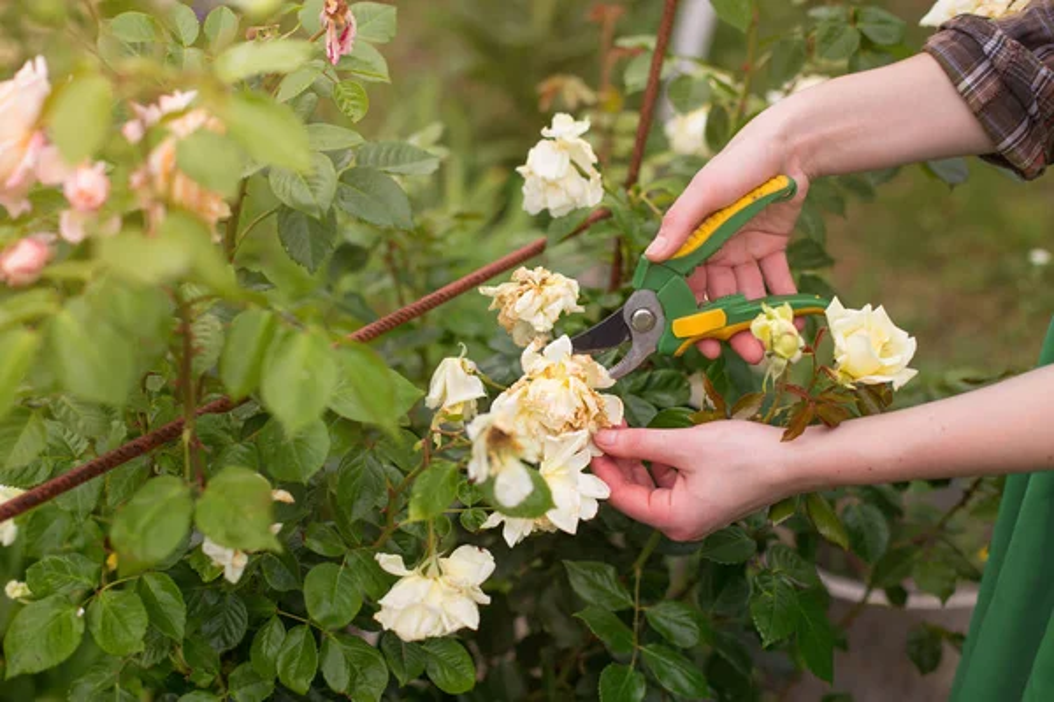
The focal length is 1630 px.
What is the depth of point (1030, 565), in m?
1.14
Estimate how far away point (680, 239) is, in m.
1.12
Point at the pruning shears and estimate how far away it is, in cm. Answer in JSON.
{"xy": [675, 299], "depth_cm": 113.1}
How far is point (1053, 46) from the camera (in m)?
1.15
